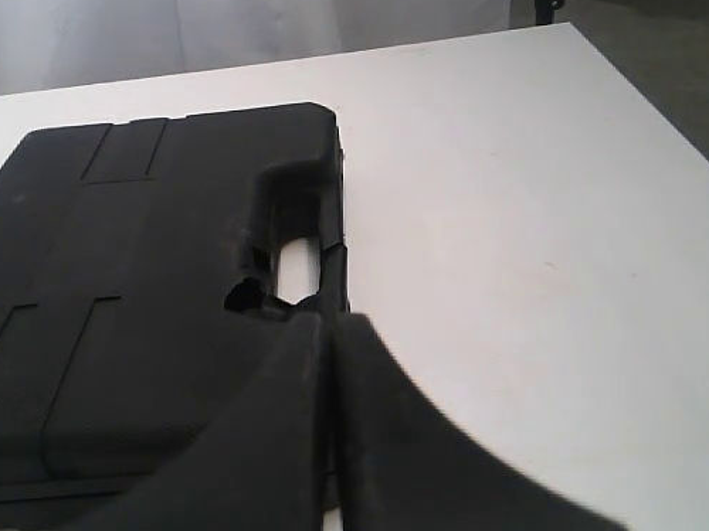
Which has more distance from the camera: the spot at (314, 329) or the spot at (223, 88)? Answer: The spot at (223, 88) is farther.
Give me the range from the camera to the spot at (576, 452). Answer: Looks like 0.324 m.
For this image, determine the depth of the spot at (363, 47). Answer: The camera is 0.841 m from the spot at (363, 47).
What's the range from the camera to the spot at (488, 64)? Answer: About 0.654 m from the camera.
Camera-to-spot at (658, 19) range? Answer: That's 2.342 m.
Tell me the distance between the spot at (658, 19) and the spot at (223, 88). Answer: roughly 2.137 m
What's the camera's distance to the spot at (495, 452)? Answer: It's 0.327 m away.
How far are the spot at (363, 47) and the spot at (495, 452) from each other? Answer: I get 0.624 m.
